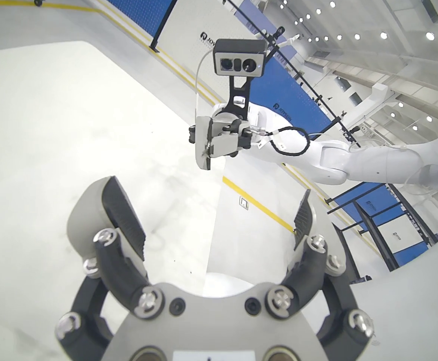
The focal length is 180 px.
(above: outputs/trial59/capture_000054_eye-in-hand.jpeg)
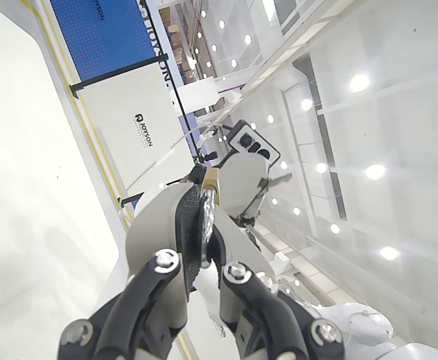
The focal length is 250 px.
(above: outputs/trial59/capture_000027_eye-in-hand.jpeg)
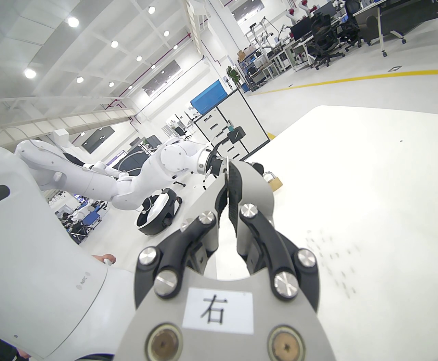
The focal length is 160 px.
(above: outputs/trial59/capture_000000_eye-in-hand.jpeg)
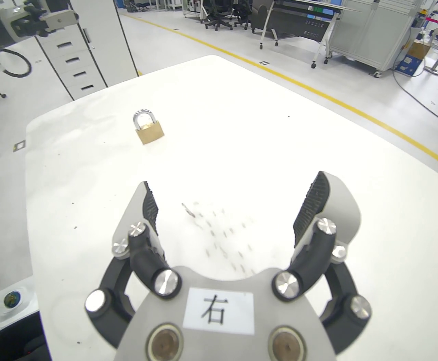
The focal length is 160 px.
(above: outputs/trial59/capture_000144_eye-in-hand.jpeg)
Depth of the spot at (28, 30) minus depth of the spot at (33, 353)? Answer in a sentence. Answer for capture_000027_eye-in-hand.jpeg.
Measured from the camera, the spot at (28, 30) sits behind the spot at (33, 353) by 193.4 centimetres.

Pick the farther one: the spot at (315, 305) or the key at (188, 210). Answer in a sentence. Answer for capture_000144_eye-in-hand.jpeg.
Of the spot at (315, 305) and the key at (188, 210), the more distant from the viewpoint is the key at (188, 210).

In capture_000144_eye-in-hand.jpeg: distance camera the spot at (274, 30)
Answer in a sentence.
The spot at (274, 30) appears at a camera distance of 284.3 centimetres.

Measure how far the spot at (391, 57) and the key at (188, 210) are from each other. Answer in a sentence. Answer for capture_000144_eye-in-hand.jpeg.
Going straight from the spot at (391, 57) to the key at (188, 210) covers 334.7 centimetres.

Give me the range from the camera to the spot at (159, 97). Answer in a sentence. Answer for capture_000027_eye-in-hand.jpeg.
Along the camera's viewing axis, the spot at (159, 97) is 293.0 centimetres out.

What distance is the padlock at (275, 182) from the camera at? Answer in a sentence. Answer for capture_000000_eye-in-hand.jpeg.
The camera sees the padlock at (275, 182) at a depth of 45.7 centimetres.

